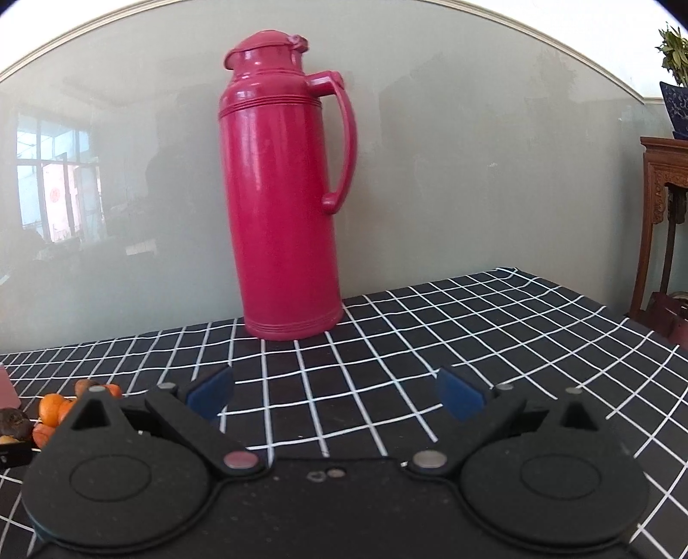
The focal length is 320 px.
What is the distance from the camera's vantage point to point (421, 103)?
0.448 metres

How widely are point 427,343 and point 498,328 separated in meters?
0.094

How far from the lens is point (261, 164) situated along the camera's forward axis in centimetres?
32.2

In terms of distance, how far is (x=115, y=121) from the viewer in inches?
13.54

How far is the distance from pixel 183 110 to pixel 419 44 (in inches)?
15.75

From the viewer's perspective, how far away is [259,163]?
12.68 inches

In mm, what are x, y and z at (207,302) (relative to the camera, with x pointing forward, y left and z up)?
(459, 198, -16)

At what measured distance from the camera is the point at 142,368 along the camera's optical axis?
32.3cm

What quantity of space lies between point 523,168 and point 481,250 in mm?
199

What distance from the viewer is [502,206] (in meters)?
0.536

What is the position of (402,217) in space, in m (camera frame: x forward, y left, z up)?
(0.496, -0.104, 0.119)

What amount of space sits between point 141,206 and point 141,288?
0.125 metres

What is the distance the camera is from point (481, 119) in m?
0.479

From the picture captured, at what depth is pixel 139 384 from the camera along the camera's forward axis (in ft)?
0.959

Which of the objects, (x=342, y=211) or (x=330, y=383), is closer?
(x=330, y=383)

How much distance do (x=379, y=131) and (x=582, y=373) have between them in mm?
427

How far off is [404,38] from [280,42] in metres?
0.255

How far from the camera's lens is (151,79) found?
13.33 inches

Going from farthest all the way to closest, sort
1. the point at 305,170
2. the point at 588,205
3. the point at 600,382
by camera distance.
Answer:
the point at 588,205 → the point at 305,170 → the point at 600,382

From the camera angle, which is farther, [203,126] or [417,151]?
[417,151]

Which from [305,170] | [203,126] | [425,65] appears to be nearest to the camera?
[305,170]

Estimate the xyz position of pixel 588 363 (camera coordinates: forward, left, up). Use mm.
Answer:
(245, -255, -73)

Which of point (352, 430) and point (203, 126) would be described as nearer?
point (352, 430)
